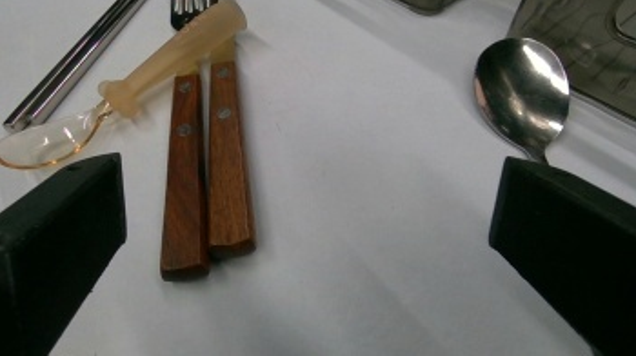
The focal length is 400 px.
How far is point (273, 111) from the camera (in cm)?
18.1
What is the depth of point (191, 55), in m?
0.194
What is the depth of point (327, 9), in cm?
22.7
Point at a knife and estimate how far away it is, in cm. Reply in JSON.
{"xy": [231, 173], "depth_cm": 14.9}
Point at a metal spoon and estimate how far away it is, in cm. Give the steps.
Location: (522, 91)
Endpoints: (500, 136), (543, 45)
Size in pixels = sqrt((543 - 500)**2 + (136 - 45)**2) = 101 px
Real size ~ 4.3 cm
Distance from the camera = focal length * real size / size in pixels = 400 * 4.3 / 101 = 17.0 cm
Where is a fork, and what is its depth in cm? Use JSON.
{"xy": [186, 184], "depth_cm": 14.9}
